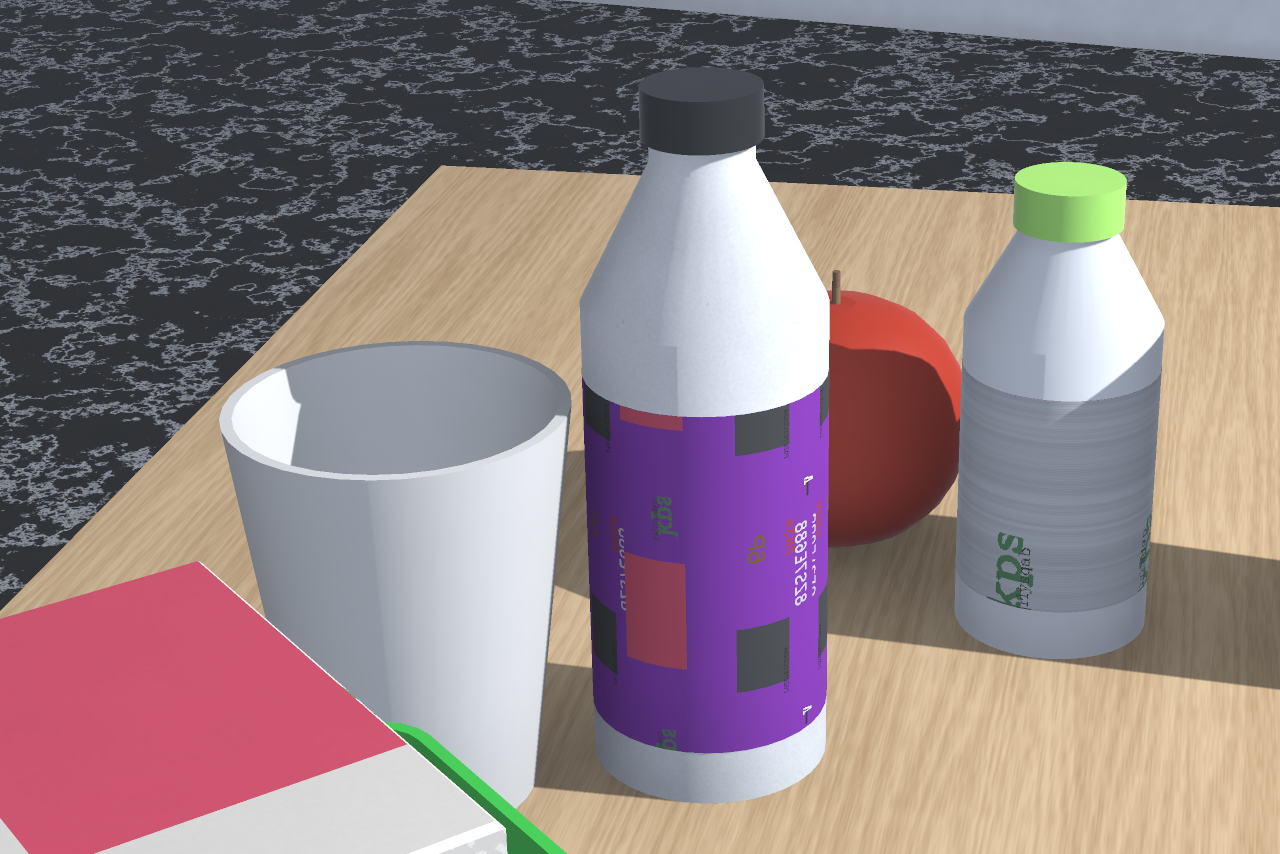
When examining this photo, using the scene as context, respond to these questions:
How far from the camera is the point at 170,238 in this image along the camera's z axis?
3.235m

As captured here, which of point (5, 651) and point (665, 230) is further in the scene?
point (665, 230)

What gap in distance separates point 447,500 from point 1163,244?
51.9cm

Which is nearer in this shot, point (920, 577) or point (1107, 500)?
point (1107, 500)

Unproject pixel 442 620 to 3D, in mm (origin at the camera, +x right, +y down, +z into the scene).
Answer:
(-47, 46, 584)

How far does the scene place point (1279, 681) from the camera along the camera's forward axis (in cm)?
68.0

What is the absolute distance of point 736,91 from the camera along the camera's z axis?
578 mm

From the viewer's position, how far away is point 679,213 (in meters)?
0.581

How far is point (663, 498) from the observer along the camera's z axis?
59.7 centimetres

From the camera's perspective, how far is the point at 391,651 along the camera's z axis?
587mm

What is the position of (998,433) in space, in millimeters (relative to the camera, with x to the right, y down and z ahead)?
(99, 2, 675)

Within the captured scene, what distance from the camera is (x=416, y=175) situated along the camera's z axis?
11.345ft

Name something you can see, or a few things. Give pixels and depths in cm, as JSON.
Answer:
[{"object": "cup", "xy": [417, 547], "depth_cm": 57.2}]

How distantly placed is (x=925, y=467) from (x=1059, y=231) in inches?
3.94

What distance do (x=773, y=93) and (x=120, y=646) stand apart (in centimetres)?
355.3

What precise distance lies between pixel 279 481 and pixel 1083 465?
22.7cm

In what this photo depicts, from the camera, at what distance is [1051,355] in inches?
25.89

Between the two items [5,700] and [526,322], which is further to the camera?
[526,322]
